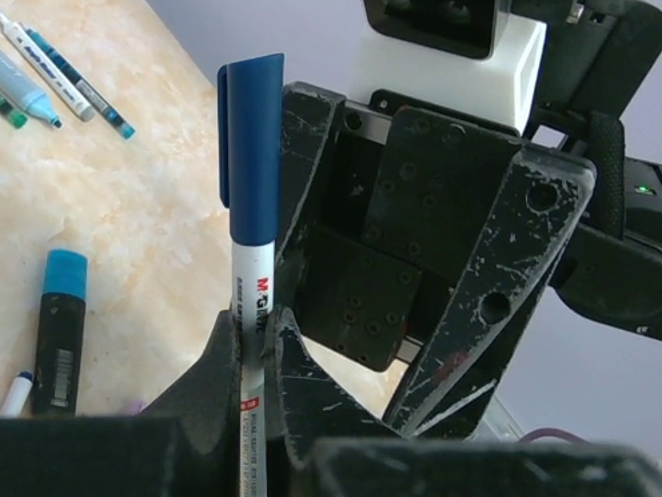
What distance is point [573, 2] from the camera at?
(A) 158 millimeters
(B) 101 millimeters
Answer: A
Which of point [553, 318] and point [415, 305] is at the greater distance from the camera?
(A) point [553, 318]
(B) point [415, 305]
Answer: A
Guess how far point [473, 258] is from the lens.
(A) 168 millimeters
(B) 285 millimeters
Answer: A
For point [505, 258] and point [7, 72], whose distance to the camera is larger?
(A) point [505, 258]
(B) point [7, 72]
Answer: B
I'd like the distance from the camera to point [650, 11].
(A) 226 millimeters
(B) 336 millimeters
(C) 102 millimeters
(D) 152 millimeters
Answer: A
